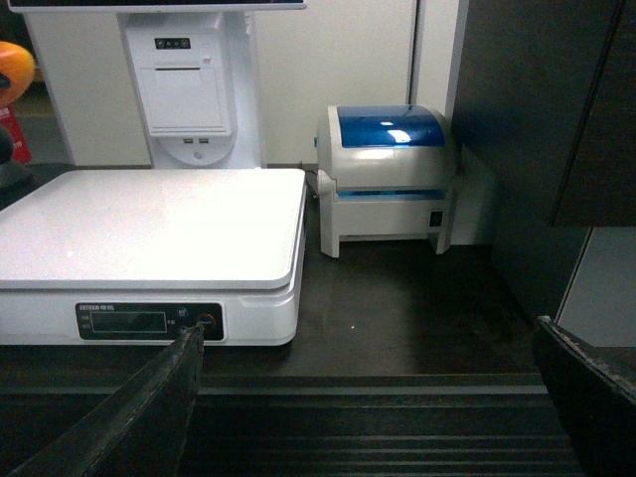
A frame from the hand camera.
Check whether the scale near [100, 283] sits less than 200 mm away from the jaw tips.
No.
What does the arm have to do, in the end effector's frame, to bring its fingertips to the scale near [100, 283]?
Left: 204 mm, down: 129 mm and forward: 200 mm.
